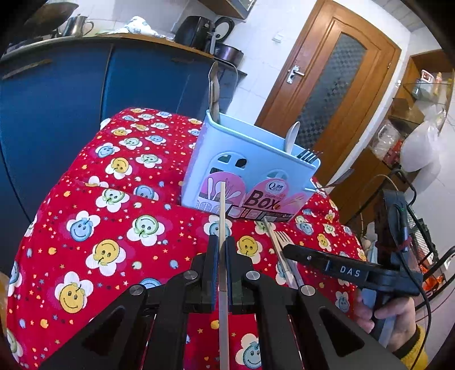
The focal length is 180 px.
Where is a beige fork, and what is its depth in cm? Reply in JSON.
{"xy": [283, 238], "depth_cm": 24.0}
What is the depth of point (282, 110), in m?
1.298
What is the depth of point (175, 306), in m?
0.059
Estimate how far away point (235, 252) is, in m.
0.100
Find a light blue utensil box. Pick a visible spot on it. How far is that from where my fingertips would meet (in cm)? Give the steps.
Where the fingertips would meet: pixel (223, 240), depth ≈ 13.1 cm
Light blue utensil box: pixel (239, 148), depth ≈ 17.5 cm
Forward = object depth − fingertip depth = 17.5 − 13.1 = 4.4 cm
Right of the fingertips ≈ 1.6 cm
Down from the fingertips ≈ -8.2 cm
Total distance = √(forward² + right² + down²) = √(4.4² + 1.6² + (-8.2)²) = 9.4 cm
